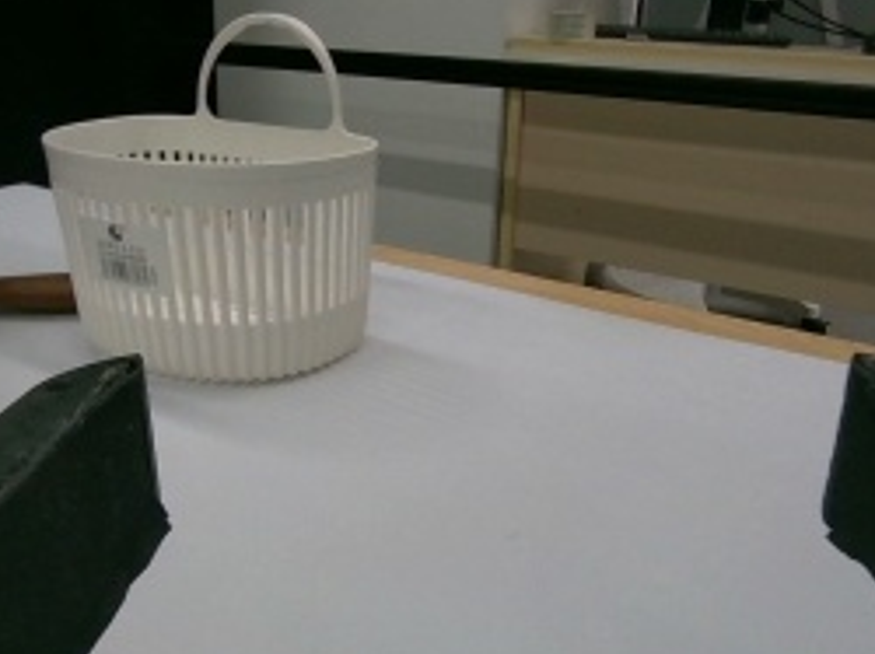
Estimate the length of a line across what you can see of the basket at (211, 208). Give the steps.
Real span: about 14.2 cm
Edges: (63, 239), (371, 173)
Apparent span = sqrt((371 - 63)^2 + (239 - 173)^2) = 315 px
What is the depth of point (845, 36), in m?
1.59
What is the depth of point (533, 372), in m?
0.37
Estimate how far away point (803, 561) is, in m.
0.24
